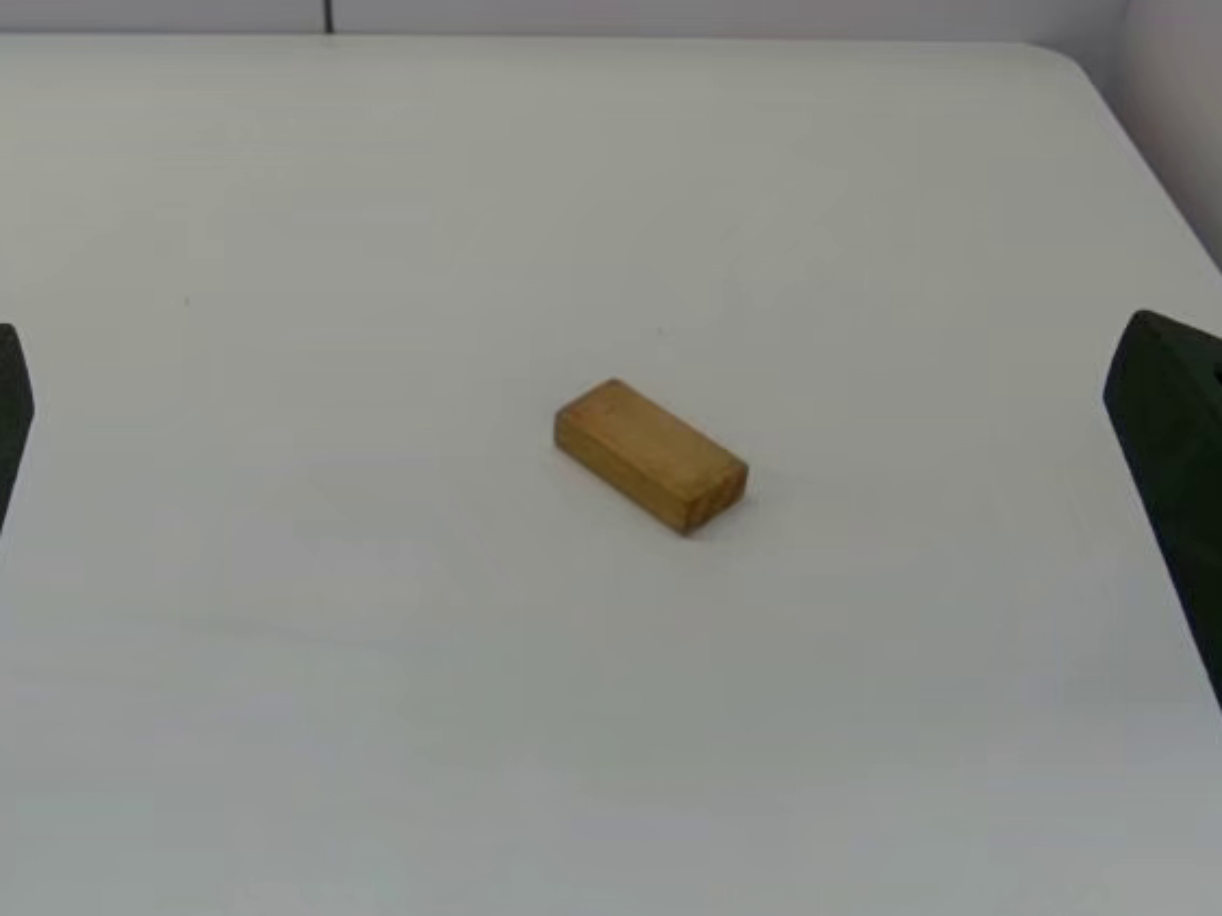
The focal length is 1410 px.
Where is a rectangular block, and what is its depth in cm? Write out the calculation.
Location: (650, 454)
Edge pixels: (572, 402), (727, 509)
Span in the image = sqrt((727 - 572)^2 + (509 - 402)^2) = 188 px
Physical span ≈ 6.2 cm
Depth = focal length * physical span / span in the image = 1410 * 6.2 / 188 = 46.5 cm
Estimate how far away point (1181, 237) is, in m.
0.556
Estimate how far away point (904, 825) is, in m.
0.348
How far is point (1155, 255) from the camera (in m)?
0.548
